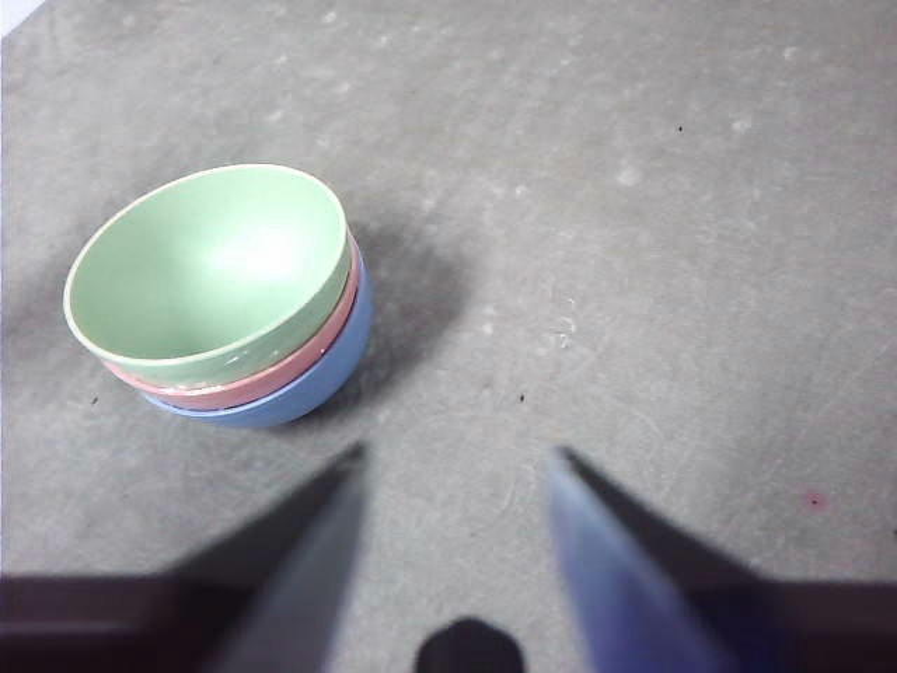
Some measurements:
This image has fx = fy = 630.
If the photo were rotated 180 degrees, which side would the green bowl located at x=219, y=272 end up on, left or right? right
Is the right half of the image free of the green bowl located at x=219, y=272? yes
